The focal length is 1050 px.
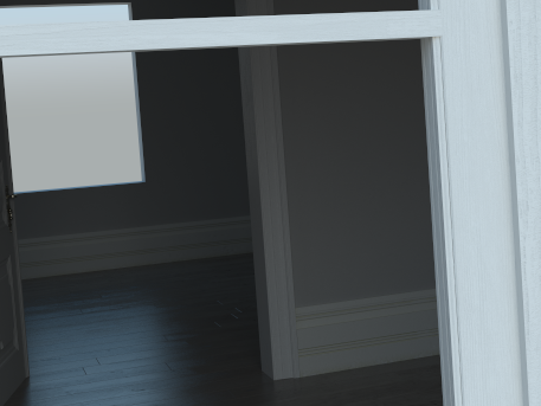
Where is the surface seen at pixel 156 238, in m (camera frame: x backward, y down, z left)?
(-9.93, 0.33, 1.05)

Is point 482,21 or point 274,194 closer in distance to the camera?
point 482,21

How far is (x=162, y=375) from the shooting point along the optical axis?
573cm

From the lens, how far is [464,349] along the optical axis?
2.31ft

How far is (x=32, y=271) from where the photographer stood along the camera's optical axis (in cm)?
964

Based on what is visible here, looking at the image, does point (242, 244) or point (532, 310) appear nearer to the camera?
point (532, 310)

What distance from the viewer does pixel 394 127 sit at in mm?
5548

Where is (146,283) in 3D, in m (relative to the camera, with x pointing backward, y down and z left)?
(-8.85, 0.66, 1.02)

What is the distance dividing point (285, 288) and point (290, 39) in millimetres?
4787

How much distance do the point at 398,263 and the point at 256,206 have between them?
83 cm

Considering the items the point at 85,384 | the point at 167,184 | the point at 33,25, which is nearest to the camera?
the point at 33,25

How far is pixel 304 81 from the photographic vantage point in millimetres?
5391

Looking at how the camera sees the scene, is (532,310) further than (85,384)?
No

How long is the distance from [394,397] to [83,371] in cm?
193

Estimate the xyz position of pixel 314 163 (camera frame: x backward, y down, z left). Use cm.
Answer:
(-544, -20, -23)

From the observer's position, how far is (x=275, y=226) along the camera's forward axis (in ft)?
17.6

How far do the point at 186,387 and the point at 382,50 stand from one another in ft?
6.64

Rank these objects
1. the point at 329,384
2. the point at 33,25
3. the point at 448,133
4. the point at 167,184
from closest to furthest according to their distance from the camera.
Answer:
the point at 33,25 → the point at 448,133 → the point at 329,384 → the point at 167,184

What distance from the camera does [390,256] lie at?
5.59 m

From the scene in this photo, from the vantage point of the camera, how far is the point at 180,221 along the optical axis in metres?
10.0

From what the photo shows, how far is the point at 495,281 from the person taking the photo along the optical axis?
2.32 ft

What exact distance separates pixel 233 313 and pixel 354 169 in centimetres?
213

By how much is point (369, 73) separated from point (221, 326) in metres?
2.20
